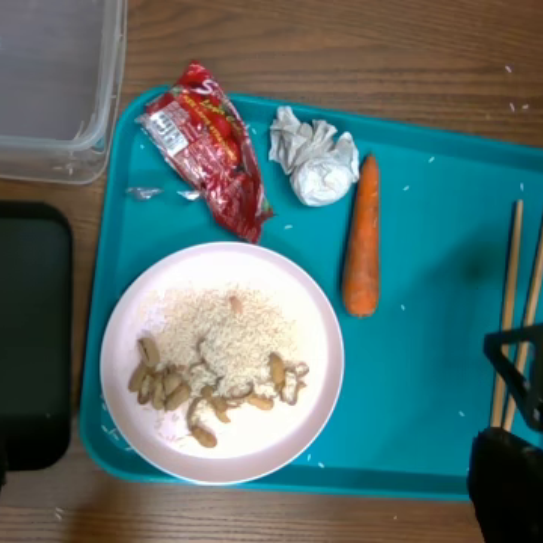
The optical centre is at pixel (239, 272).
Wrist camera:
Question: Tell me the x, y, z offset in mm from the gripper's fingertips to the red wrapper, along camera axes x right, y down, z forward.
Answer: (-33, -147, 271)

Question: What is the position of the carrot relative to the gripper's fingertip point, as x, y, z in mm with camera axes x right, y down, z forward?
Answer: (98, -42, 287)

